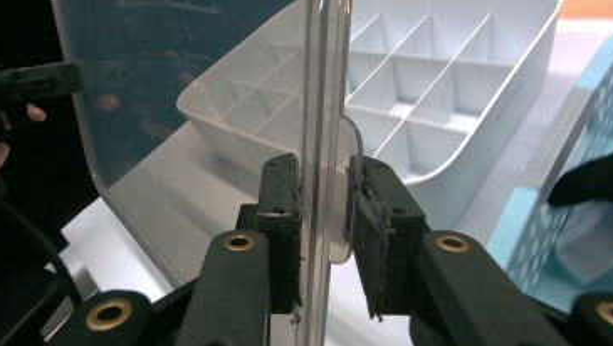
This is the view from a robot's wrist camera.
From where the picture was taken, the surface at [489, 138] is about 9.9 in away.
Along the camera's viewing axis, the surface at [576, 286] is 8.6 in out.
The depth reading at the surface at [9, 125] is 12.5 in.
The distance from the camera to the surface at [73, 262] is 15.3 in.
